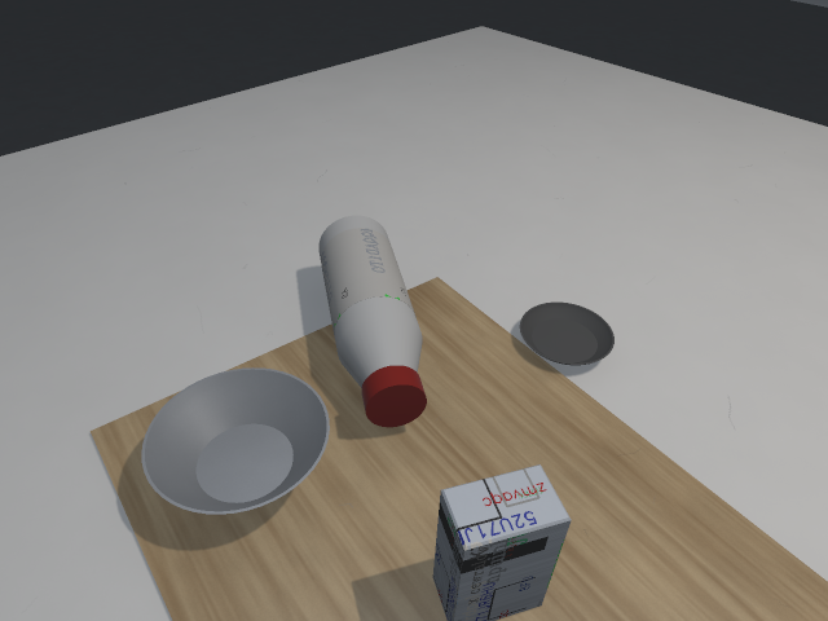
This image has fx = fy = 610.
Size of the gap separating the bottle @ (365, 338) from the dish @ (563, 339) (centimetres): 6.3
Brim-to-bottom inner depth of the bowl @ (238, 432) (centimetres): 2.1
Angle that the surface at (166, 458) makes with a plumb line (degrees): 40
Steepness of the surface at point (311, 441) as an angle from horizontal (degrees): 50
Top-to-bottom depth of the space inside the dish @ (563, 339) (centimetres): 0.7
